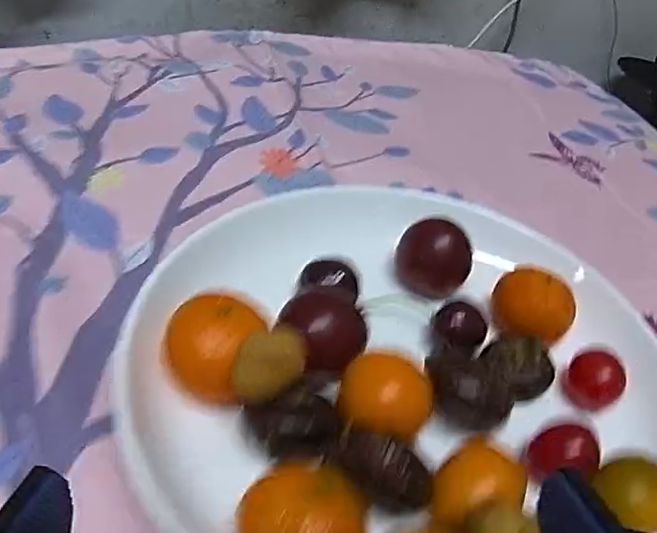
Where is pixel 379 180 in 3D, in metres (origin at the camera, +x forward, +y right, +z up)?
(0.383, 0.034, 0.057)

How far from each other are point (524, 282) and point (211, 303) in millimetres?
152

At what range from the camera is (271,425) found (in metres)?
0.202

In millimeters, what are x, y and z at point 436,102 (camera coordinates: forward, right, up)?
(501, 95, 145)

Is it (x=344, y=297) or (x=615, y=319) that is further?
(x=615, y=319)

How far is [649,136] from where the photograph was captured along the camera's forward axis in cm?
53.5

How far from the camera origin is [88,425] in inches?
8.48

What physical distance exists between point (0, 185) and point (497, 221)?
296 millimetres

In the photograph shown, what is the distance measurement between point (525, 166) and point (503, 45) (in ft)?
2.482

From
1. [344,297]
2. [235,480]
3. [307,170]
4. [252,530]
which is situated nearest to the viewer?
[252,530]

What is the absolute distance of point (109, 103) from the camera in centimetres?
40.1

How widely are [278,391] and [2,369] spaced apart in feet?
0.417

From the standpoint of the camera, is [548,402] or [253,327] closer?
[253,327]

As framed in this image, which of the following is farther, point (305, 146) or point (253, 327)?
point (305, 146)

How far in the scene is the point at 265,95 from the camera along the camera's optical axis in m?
0.438

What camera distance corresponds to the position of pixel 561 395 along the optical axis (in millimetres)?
268

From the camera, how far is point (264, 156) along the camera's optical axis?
37.5cm

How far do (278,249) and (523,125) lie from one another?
0.314m

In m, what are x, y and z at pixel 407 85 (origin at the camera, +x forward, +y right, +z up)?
(0.516, 0.072, 0.165)

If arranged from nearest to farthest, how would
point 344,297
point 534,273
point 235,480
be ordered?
1. point 235,480
2. point 344,297
3. point 534,273

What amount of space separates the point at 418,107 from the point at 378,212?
0.201 m

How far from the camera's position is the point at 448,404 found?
0.225 m

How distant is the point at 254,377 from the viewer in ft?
0.679
